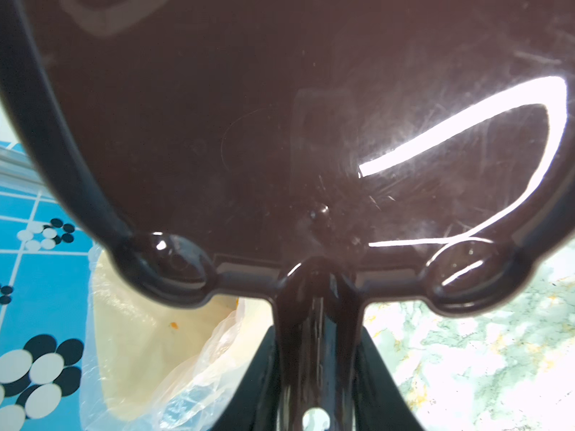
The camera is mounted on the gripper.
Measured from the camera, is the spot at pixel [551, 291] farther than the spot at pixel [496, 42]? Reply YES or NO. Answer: YES
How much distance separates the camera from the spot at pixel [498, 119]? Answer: 60 millimetres
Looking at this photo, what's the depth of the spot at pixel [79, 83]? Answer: 73 millimetres
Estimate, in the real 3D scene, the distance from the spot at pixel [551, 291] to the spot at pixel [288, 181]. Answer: 471 millimetres
